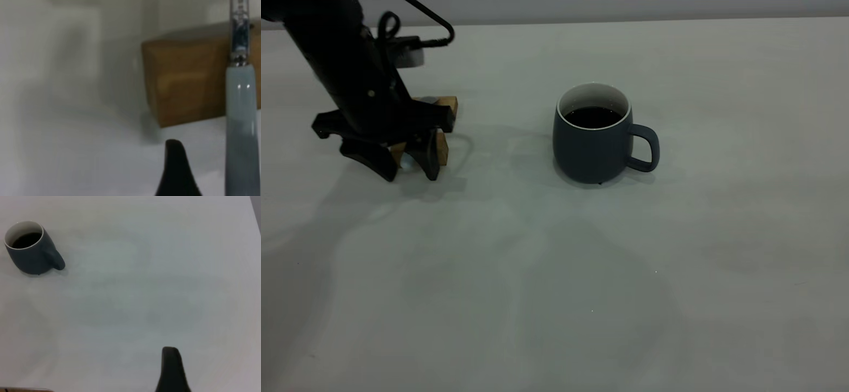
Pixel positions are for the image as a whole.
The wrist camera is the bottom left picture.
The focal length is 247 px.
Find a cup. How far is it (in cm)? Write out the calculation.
Location: (30, 249)
Endpoints: (13, 261), (51, 239)
Size in pixels = √((51 - 13)² + (261 - 239)²) = 44 px
Real size ≈ 9.4 cm
Depth = focal length · real size / size in pixels = 247 · 9.4 / 44 = 52.8 cm
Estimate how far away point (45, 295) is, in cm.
54.0
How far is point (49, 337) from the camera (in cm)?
49.5
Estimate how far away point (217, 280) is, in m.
0.563
